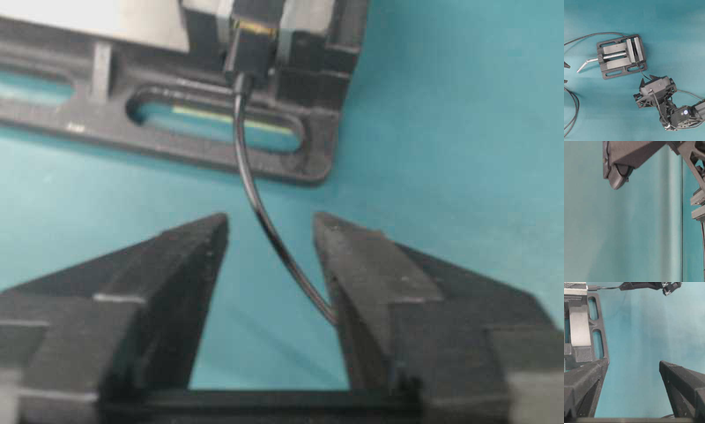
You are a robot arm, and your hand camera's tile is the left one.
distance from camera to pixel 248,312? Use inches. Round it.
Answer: 8
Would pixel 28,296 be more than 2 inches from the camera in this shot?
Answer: yes
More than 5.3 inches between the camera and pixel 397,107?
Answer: yes
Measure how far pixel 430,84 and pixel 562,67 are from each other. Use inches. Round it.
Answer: 3
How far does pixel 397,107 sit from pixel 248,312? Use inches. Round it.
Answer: 5
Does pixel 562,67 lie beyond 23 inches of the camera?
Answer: no
